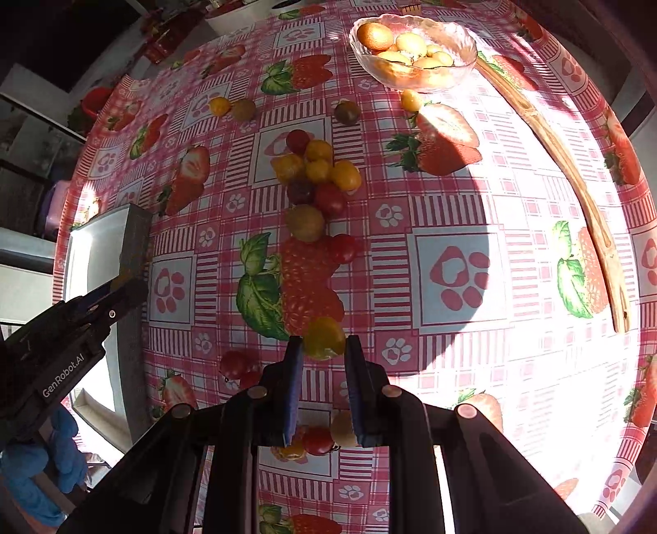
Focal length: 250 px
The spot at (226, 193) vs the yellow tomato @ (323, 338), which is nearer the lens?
the yellow tomato @ (323, 338)
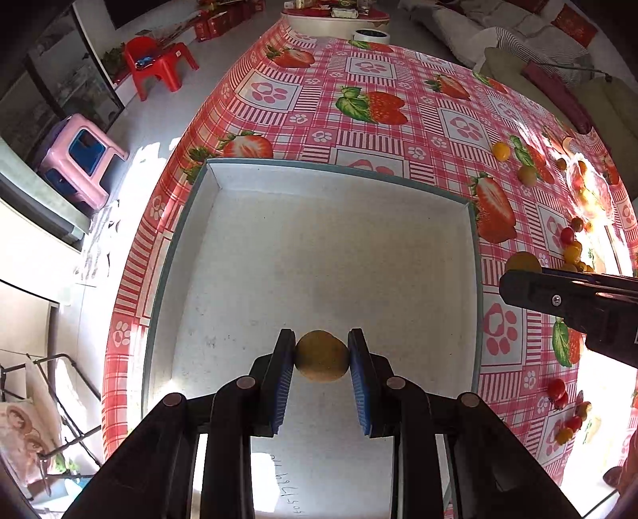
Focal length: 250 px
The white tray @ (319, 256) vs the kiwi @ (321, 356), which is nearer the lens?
the kiwi
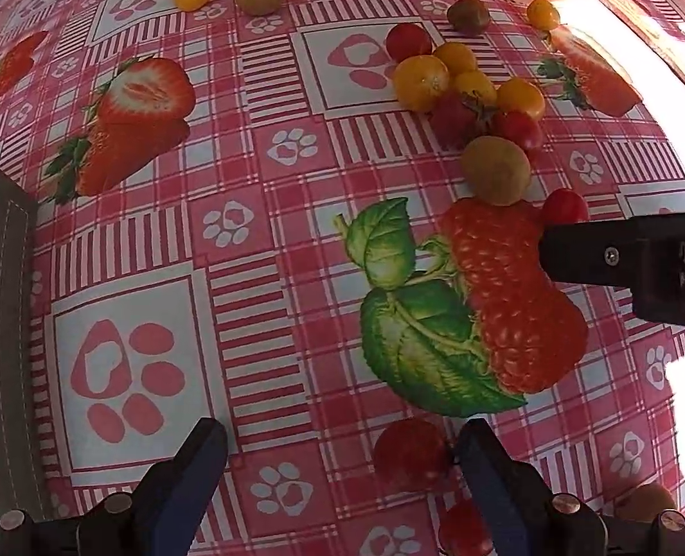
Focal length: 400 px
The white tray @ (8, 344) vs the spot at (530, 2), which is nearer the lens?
the white tray @ (8, 344)
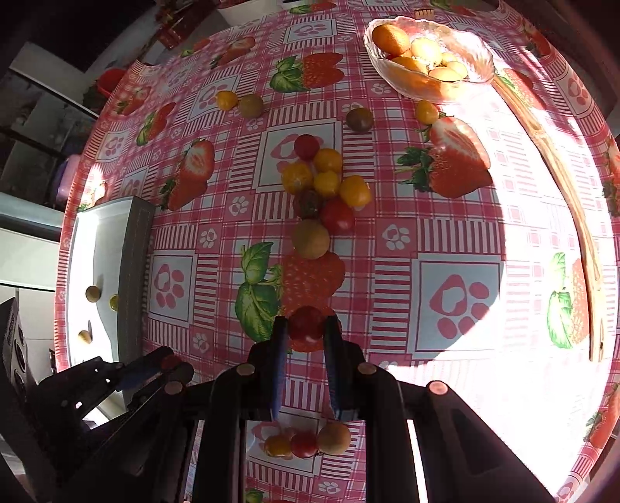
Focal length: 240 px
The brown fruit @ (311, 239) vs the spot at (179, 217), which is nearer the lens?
the brown fruit @ (311, 239)
